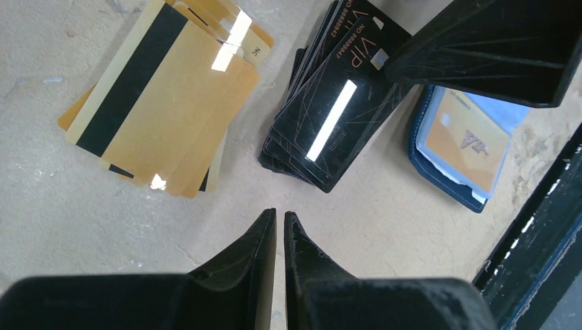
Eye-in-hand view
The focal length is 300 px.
How far does point (367, 52) lie from the point of view of this shot? Use cm. Format: JSON -> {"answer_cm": 17.8}
Which is the far one, point (261, 181) or point (306, 265)? Format: JSON -> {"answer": "point (261, 181)"}
In this picture, how far from the camera is point (532, 94)? Use cm. Format: JSON -> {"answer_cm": 12.7}
What depth does the camera see point (5, 179) at? Use cm. Format: JSON -> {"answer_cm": 16.6}
Estimate, in the real 3D scene, the distance from point (367, 52) to point (263, 196). Use cm. Format: JSON -> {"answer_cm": 11.7}
Check whether the distance from the camera to point (263, 196) is below 10 cm. Format: JSON -> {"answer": false}
